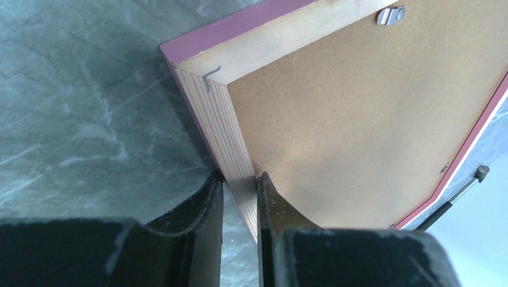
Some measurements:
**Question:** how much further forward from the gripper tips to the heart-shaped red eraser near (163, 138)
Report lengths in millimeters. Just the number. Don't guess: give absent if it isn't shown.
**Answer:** absent

